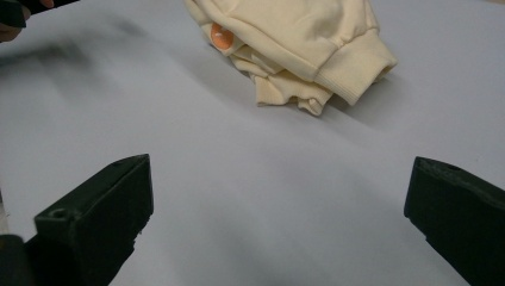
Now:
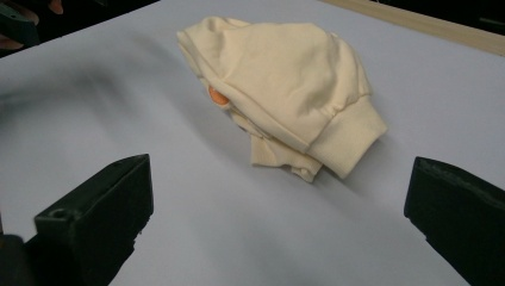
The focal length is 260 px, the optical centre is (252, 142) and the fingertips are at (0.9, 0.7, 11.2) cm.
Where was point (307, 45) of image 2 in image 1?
out of view
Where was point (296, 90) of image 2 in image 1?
[303, 17]
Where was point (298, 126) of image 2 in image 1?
[305, 50]
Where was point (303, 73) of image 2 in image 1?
[309, 2]
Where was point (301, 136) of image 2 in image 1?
[309, 59]
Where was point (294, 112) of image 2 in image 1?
[301, 37]
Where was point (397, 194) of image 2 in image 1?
[407, 126]
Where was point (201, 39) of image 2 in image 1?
out of view
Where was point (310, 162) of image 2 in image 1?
[318, 92]
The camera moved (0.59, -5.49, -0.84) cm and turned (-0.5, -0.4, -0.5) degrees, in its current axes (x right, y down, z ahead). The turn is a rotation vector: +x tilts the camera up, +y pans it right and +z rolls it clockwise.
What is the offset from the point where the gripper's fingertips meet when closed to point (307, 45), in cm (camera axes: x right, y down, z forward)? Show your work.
In image 1: out of view, so can't triangulate
Depth by eye ≈ 21.8 cm
Right of the camera = (x − centre x) × depth / focal length = (307 − 252) × 21.8 / 260 = 4.6 cm
Down from the camera = (y − centre y) × depth / focal length = (45 − 142) × 21.8 / 260 = -8.1 cm
From the fingertips = (right, down, depth) − fingertips = (4.6, -8.1, 21.8) − (0.9, 0.7, 11.2) = (3.7, -8.8, 10.6) cm
Is that point where the fingertips would close? no
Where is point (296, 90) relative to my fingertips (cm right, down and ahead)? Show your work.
In image 1: (303, 17)
Lens distortion: small
Without the rotation = (303, 17) rotated by (0.5, 0.4, 0.5) degrees = (306, 14)
Parallax in y = 14 − 90 = -76 px
Pixels from centre = 14 − 142 = -128 px
Depth = (focal length × move down − pixels from centre × move ahead) / parallax = (260 × (-5.49) − (-128) × (-0.84)) / (-76) = (-1427.4 − 107.52) / (-76) = -1534.92 / (-76) = 20.2 cm
Right of the camera = (x − centre x) × depth / focal length = (296 − 252) × 20.2 / 260 = 3.4 cm
Down from the camera = (y − centre y) × depth / focal length = (90 − 142) × 20.2 / 260 = -4.0 cm
From the fingertips = (right, down, depth) − fingertips = (3.4, -4.0, 20.2) − (0.9, 0.7, 11.2) = (2.5, -4.7, 9.0) cm
Is that point where the fingertips would close? no
